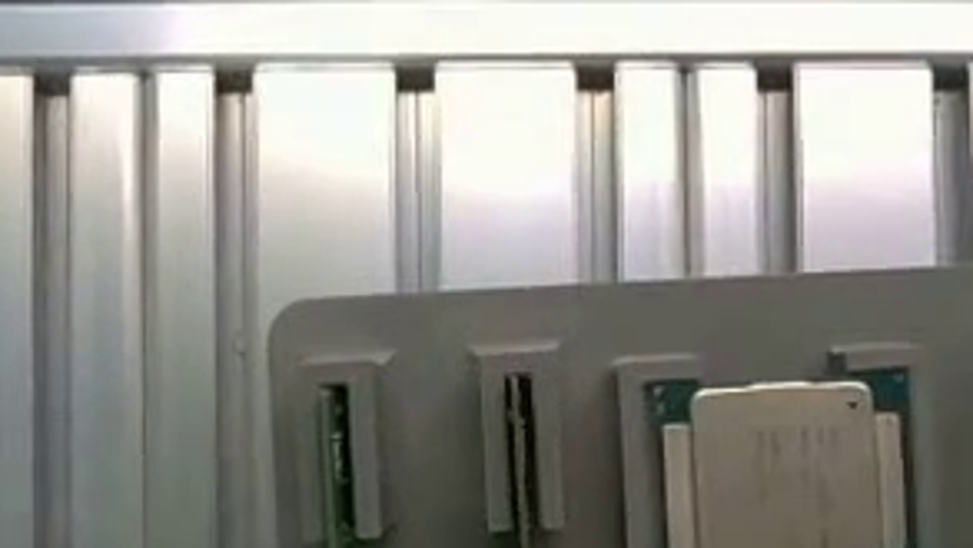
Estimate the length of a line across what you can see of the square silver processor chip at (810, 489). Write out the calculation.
Physical size ≈ 3.8 cm
Opposite edges: (694, 495), (880, 486)
Size in pixels = sqrt((880 - 694)^2 + (495 - 486)^2) = 186 px
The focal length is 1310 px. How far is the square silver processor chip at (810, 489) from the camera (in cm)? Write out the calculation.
Depth = focal length * physical size / size in pixels = 1310 * 3.8 / 186 = 26.8 cm
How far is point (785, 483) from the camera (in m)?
0.266
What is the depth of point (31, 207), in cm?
28.5
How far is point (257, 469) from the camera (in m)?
0.284
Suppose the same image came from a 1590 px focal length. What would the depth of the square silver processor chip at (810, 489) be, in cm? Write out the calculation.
Depth = focal length * physical size / size in pixels = 1590 * 3.8 / 186 = 32.5 cm
